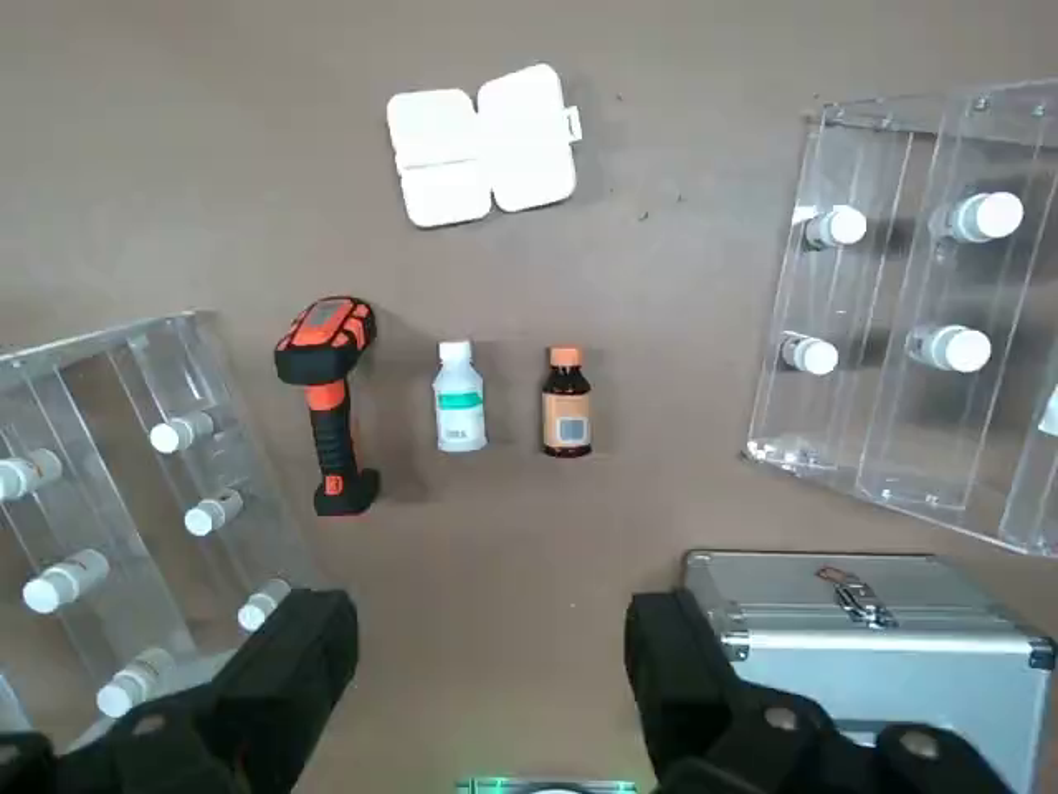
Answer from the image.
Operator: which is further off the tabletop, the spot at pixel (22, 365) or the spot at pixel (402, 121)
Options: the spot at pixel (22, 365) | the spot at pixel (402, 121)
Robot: the spot at pixel (22, 365)
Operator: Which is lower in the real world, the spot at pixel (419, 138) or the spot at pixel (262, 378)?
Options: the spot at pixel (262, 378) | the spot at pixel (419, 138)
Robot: the spot at pixel (262, 378)
